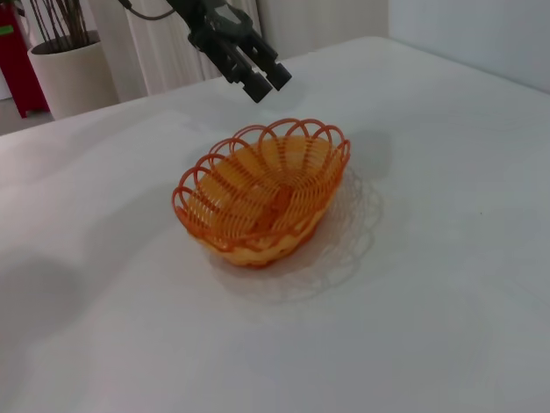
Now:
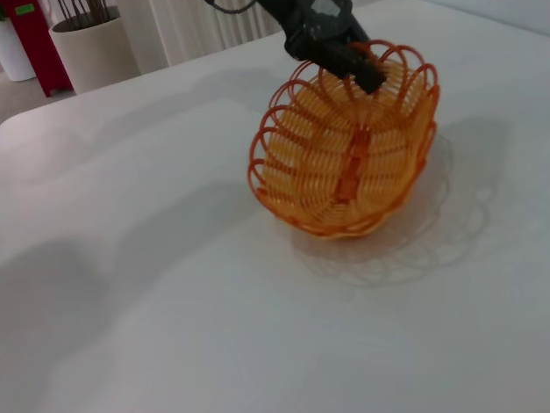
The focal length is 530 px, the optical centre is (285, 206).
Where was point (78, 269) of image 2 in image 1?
[50, 294]
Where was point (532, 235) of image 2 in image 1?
[485, 269]
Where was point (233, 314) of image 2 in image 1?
[202, 340]
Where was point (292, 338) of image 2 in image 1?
[258, 364]
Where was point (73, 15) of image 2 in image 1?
[52, 38]
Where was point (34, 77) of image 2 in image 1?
[10, 98]
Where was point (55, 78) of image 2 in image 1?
[32, 99]
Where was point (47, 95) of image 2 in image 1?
[23, 116]
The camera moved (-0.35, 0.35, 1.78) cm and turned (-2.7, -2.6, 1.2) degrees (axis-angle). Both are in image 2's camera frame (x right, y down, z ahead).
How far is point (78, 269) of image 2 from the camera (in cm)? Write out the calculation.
Same point in image 1: (50, 294)
Lens distortion: small
Corrected for the turn = (50, 294) rotated by (2.7, 2.6, -1.2) degrees = (81, 272)
Parallax in x = 81 - 78 = 3 px, too small to triangulate
Estimated depth ≈ 39.3 cm
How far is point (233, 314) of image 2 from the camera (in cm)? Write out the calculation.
Same point in image 1: (202, 340)
Lens distortion: small
Corrected for the turn = (202, 340) rotated by (2.7, 2.6, -1.2) degrees = (230, 314)
Parallax in x = 230 - 233 = -3 px, too small to triangulate
Estimated depth ≈ 32.4 cm
